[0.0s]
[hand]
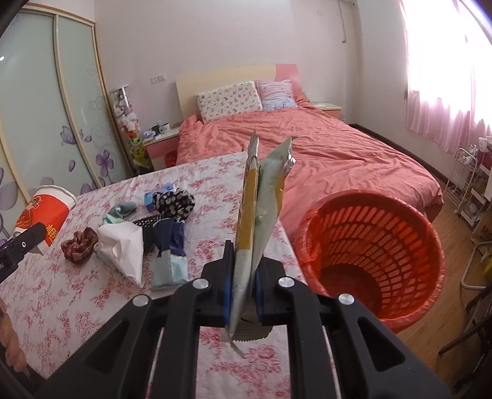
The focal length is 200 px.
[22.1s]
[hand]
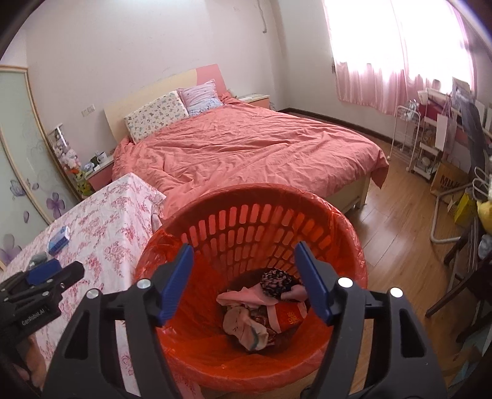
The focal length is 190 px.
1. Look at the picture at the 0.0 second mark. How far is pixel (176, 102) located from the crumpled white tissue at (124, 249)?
Close to 7.4 ft.
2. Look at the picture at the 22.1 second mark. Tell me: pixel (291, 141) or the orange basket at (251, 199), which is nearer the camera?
The orange basket at (251, 199), by the look of it.
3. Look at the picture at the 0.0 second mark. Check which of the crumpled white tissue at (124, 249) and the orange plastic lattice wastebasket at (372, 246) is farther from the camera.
Farther: the orange plastic lattice wastebasket
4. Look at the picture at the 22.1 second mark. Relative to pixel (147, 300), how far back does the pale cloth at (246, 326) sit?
About 0.8 ft further away.
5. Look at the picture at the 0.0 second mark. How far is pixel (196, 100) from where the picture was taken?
6.4 ft.
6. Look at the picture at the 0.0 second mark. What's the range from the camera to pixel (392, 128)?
The camera is 6.6 ft from pixel (392, 128).
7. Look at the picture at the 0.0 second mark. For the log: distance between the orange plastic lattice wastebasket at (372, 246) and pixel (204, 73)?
Estimated: 7.4 ft.
